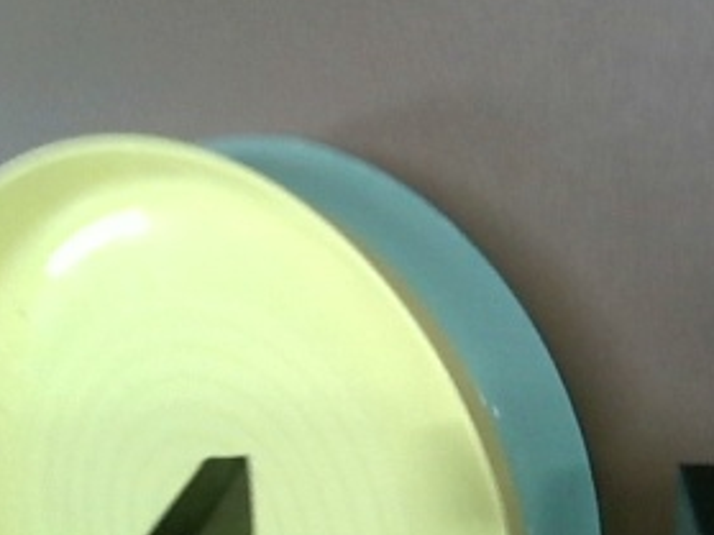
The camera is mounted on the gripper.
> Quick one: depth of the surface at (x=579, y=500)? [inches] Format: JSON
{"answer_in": 8}
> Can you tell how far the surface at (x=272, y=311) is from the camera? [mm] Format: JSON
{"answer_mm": 233}
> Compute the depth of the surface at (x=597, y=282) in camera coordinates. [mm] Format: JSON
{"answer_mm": 211}
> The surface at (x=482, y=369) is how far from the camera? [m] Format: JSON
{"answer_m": 0.21}
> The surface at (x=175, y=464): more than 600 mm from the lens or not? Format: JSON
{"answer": false}
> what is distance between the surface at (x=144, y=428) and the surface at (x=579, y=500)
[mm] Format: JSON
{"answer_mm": 110}
